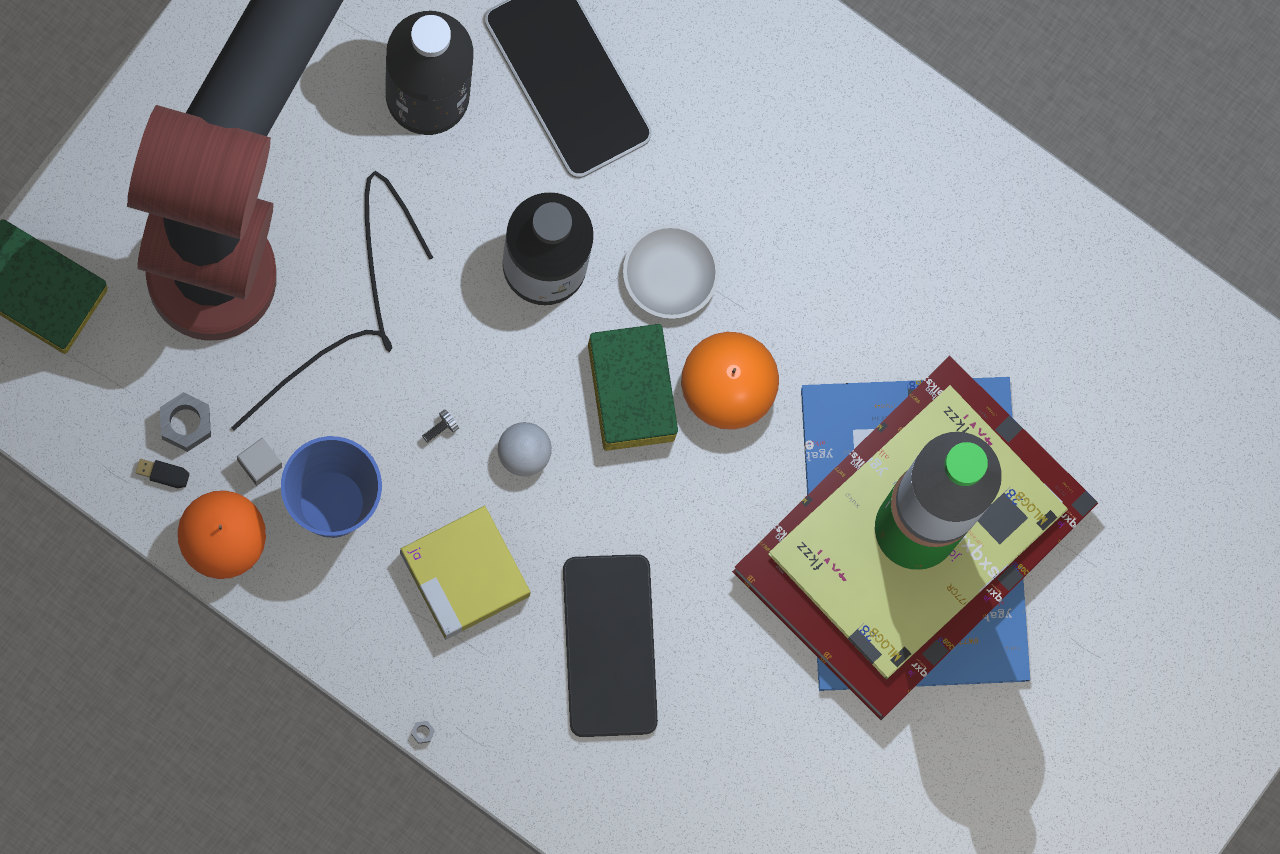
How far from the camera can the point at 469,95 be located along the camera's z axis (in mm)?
3664

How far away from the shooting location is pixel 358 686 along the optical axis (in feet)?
11.809

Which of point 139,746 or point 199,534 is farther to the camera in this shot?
point 139,746

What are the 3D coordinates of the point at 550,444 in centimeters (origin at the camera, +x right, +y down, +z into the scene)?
(-7.1, 1.4, 361.6)

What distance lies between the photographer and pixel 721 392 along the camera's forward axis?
359.1cm

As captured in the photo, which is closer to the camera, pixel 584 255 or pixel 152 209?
pixel 152 209

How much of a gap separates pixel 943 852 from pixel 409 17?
77.6cm

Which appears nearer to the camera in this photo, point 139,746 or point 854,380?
point 854,380

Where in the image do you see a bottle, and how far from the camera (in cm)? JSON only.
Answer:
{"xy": [547, 248], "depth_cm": 354.1}

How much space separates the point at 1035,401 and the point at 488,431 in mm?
439

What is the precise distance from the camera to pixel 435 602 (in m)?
3.587

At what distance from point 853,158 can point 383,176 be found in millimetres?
379

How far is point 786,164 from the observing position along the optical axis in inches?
145.57

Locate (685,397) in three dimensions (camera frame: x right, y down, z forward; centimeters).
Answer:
(3.6, -2.3, 361.8)

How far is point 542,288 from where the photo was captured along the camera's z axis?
360.3 centimetres

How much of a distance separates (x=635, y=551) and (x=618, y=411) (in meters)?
0.113

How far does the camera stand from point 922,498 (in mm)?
3360

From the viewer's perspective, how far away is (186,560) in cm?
357.4
